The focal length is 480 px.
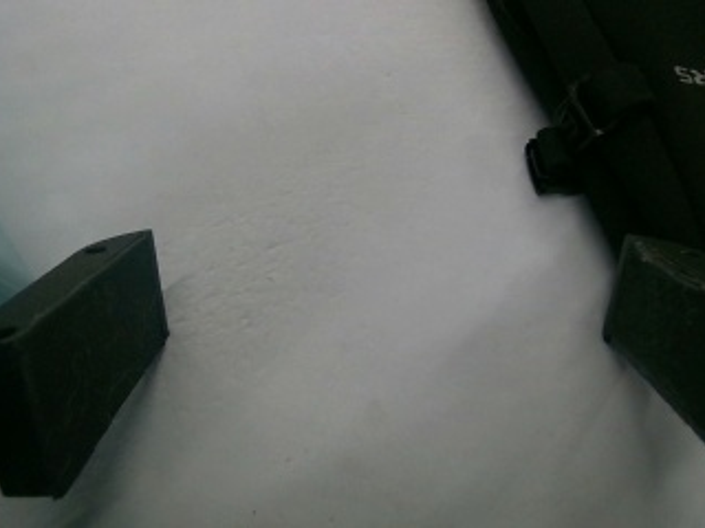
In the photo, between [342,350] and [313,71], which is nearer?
[342,350]

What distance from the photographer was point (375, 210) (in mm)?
111

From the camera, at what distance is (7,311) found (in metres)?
0.063

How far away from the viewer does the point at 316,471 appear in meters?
0.088

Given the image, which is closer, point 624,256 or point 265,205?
point 624,256

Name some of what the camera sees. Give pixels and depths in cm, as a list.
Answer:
- black glove [684, 122]: 9.6 cm

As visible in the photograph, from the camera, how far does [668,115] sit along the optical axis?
0.318 ft

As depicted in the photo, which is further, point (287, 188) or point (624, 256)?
point (287, 188)

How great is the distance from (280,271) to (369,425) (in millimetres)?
37

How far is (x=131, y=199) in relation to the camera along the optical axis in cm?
11.0

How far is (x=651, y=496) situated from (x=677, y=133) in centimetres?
7.1

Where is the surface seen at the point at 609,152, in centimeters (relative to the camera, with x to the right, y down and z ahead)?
(5.3, -2.3, 9.7)

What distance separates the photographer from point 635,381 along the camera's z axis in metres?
0.096

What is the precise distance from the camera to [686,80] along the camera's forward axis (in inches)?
3.91

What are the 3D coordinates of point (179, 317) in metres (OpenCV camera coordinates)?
(-0.036, 0.011, 0.099)

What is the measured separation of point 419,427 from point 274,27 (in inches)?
4.38

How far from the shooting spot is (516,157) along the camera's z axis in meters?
0.118

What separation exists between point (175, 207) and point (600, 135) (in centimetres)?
9.3
